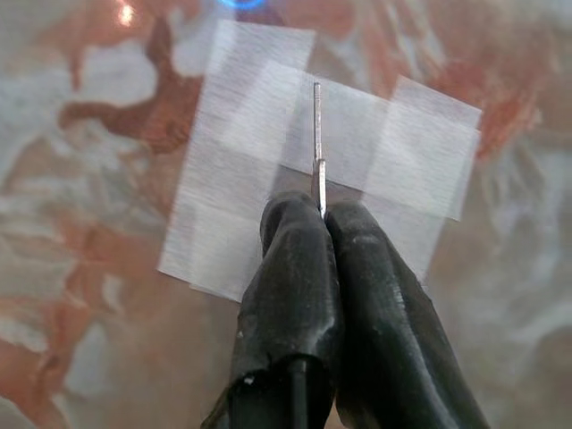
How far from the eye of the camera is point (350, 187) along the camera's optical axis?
0.449ft

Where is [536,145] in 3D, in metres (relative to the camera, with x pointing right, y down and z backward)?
(0.098, -0.025, -0.137)

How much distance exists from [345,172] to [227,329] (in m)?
0.079

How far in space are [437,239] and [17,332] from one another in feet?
0.566

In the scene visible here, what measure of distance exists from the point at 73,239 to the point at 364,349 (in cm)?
12.5

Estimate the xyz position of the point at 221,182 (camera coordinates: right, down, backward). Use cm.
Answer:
(-2.3, -1.0, -13.6)

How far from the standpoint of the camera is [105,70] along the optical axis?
129 millimetres

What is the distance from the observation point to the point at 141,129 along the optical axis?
13.3 centimetres

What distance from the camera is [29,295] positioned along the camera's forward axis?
14.3 centimetres

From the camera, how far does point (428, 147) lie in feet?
0.445

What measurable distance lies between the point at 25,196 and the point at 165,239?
0.055 metres

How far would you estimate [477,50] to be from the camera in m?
0.131

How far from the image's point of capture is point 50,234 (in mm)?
139

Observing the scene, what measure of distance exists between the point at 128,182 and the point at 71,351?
7.5 centimetres

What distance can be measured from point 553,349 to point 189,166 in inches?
6.68

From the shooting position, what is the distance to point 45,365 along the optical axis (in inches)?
5.82

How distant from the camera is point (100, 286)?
0.467 feet

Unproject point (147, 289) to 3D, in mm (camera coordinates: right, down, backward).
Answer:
(-54, 32, -143)
